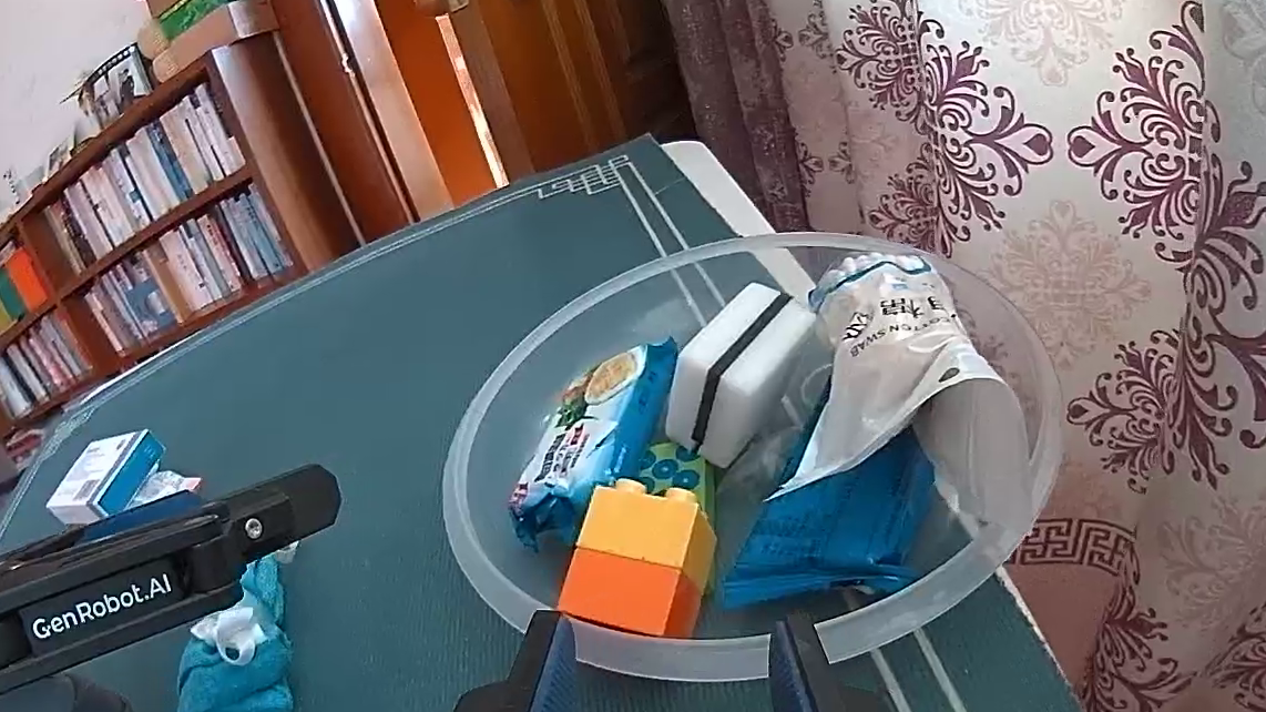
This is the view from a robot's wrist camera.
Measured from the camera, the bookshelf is 113.3 centimetres away.
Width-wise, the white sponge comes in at 3.5 centimetres.
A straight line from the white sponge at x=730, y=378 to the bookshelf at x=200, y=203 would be 145.6 centimetres long.
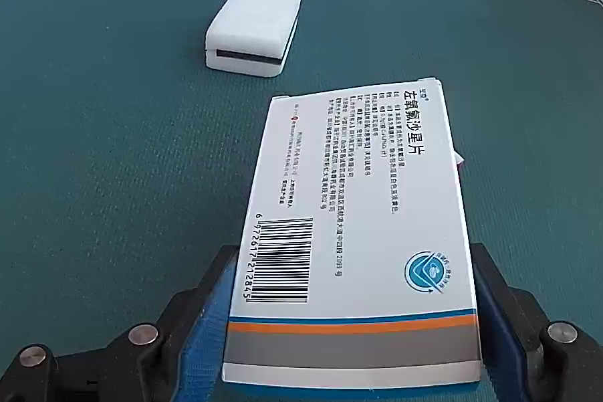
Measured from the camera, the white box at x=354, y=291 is 9.6 centimetres away.
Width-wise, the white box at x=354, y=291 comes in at 6.2 centimetres.
